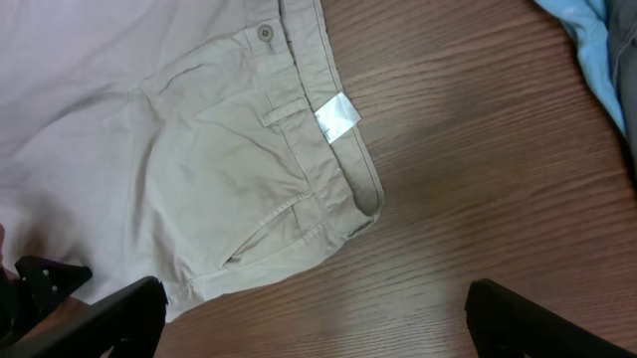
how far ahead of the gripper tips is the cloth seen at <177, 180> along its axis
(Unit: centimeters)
approximately 29.2 centimeters

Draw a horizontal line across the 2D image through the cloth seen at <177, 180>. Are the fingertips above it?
no

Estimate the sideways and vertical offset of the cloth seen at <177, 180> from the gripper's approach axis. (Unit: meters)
left 0.175 meters; down 0.099 meters

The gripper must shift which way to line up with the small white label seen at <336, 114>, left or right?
right

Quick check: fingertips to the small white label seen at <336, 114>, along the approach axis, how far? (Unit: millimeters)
approximately 279 millimeters

